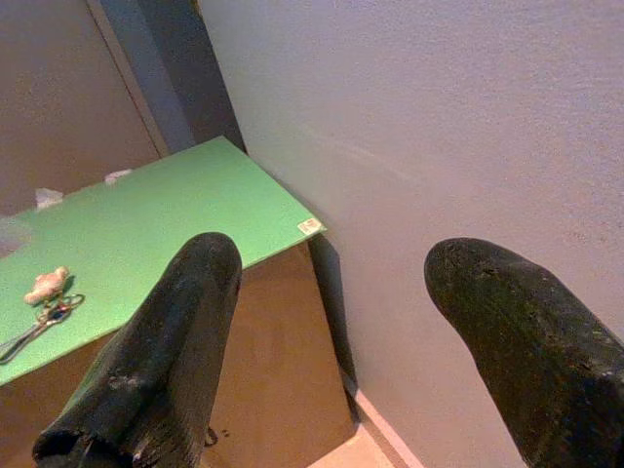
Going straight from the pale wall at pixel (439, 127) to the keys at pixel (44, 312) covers 478 millimeters.
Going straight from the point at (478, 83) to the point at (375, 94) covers 100 millimeters.
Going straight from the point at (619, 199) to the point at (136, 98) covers 1088 millimeters.
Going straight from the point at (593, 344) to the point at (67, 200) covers 899 millimeters.
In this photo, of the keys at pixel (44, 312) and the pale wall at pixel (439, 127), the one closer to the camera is the pale wall.
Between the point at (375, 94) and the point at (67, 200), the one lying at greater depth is the point at (67, 200).
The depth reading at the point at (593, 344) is 60 millimeters.
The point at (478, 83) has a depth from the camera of 217 millimeters.
